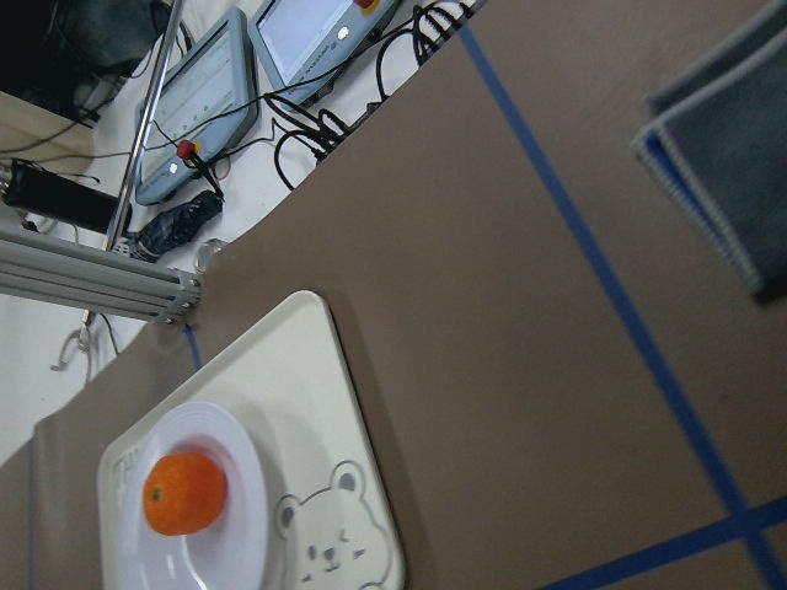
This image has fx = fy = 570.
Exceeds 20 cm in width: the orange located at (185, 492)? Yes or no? No.
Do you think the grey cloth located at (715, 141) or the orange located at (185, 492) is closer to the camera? The grey cloth.
